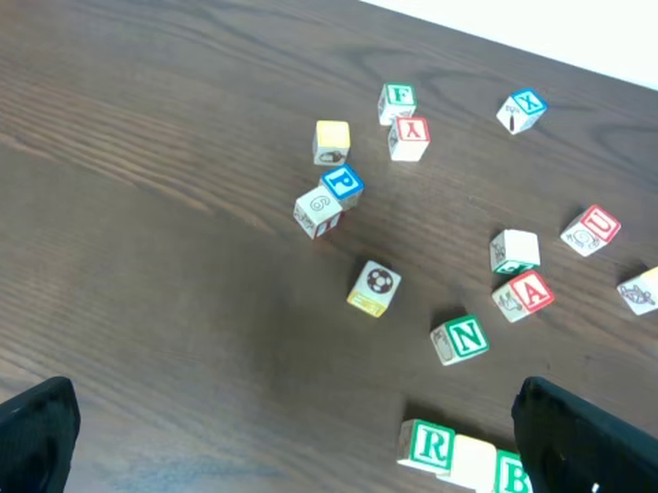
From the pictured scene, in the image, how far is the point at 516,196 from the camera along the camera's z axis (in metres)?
0.460

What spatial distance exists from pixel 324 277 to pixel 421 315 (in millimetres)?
89

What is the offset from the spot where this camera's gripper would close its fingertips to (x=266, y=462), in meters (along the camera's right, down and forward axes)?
(-0.037, 0.122, 0.223)

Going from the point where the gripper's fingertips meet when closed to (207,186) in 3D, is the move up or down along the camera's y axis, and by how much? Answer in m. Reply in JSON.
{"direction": "up", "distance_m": 0.089}

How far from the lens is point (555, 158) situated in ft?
1.615

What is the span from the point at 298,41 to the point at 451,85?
18.2 centimetres

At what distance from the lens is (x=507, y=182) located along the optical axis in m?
0.467

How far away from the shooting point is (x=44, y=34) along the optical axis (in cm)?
45.8

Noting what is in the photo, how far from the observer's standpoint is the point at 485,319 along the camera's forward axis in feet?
1.298

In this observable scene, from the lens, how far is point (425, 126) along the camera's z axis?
44.0 cm

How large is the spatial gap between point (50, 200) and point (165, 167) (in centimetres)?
10.5

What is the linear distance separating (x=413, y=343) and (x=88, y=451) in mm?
259

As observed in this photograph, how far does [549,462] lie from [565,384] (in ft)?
1.132

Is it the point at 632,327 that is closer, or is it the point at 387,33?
the point at 632,327

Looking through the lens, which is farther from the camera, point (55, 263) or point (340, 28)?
point (340, 28)

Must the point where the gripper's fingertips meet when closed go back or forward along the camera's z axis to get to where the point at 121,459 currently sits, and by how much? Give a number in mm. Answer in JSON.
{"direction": "forward", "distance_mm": 207}

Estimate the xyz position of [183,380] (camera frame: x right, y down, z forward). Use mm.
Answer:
(-112, 102, 332)

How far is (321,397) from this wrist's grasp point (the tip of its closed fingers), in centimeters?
26.2

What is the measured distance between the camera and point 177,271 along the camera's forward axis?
368 mm

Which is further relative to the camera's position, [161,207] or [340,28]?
[340,28]

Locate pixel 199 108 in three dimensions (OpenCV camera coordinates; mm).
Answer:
(-133, -141, 447)

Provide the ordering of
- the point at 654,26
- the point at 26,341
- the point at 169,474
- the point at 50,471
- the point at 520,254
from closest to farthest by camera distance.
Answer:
the point at 50,471
the point at 169,474
the point at 26,341
the point at 520,254
the point at 654,26

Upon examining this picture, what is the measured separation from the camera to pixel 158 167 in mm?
408

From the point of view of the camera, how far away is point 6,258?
1.142ft

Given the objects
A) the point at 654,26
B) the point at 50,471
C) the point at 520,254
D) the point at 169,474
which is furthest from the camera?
the point at 654,26

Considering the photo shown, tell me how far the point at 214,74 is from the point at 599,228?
0.407 meters

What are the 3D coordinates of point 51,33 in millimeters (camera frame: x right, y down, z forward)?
(-305, -234, 460)
